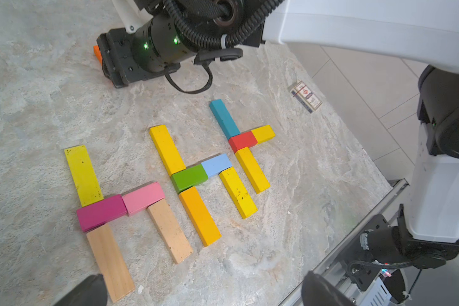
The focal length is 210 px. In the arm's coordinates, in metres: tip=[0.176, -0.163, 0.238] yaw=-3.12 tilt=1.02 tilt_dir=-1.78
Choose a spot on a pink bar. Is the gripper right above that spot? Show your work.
Pink bar: at (149, 194)
Spot straight below the gripper: (144, 286)
Error right in the image ~ -0.008 m (measured in the arm's xy plane; from this camera angle, the point appears right of the landing spot)
Error up in the image ~ 0.116 m
Image right, in the arm's axes = (cos(yaw), sin(yaw)) = (cos(-3.12), sin(-3.12)) = (-1.000, -0.022)
Image up, in the arm's axes = (-sin(yaw), cos(yaw)) = (0.022, -1.000)
Move = error right * image right + error up * image up = -0.008 * (-1.000, -0.022) + 0.116 * (0.022, -1.000) = (0.011, -0.116) m
Target = tip + move = (0.176, -0.163) + (0.011, -0.116) = (0.187, -0.279) m
Length of the move = sqrt(0.011**2 + (-0.116)**2) = 0.117 m
Lined up (within 0.02 m)? 0.117 >= 0.02, so no
